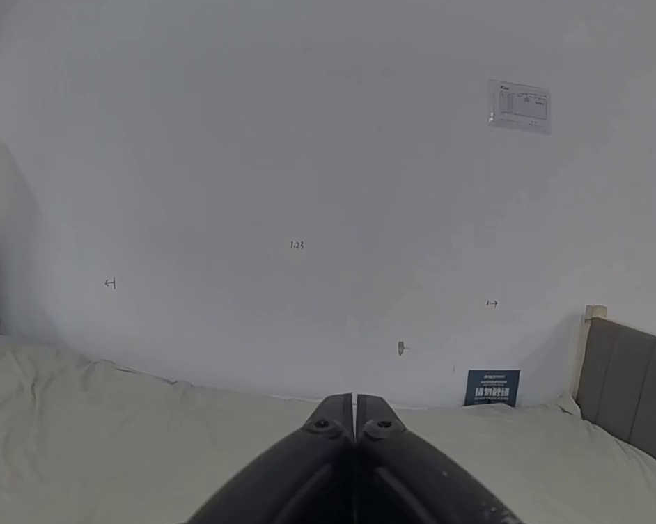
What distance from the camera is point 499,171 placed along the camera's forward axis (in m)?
1.131

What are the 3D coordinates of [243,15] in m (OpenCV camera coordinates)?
(-0.304, -0.824, 1.150)

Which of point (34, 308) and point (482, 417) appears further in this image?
point (34, 308)

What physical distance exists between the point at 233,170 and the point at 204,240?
0.769 feet

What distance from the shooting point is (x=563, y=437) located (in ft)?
2.817

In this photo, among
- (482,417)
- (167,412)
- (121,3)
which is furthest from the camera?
(121,3)

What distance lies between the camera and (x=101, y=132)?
121.5cm

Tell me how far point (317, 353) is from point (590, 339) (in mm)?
844

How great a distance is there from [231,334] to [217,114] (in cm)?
69.5

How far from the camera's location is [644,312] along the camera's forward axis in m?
1.105

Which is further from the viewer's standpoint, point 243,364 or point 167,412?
point 243,364

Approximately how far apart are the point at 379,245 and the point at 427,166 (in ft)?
0.933

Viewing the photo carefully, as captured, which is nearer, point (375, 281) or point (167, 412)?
point (167, 412)

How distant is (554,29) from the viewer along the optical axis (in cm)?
108.1

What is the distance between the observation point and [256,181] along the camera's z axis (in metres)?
1.182

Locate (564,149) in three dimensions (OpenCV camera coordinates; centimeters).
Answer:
(77.7, -36.3, 110.9)

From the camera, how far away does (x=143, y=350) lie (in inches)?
48.60

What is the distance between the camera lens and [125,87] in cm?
119.7

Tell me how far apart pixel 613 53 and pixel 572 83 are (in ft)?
0.871

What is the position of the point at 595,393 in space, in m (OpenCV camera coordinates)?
(0.751, 0.396, 0.922)

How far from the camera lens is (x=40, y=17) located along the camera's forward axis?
1221mm

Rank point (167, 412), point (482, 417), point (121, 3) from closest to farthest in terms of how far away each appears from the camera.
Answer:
1. point (167, 412)
2. point (482, 417)
3. point (121, 3)

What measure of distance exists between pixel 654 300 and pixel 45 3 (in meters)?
2.777
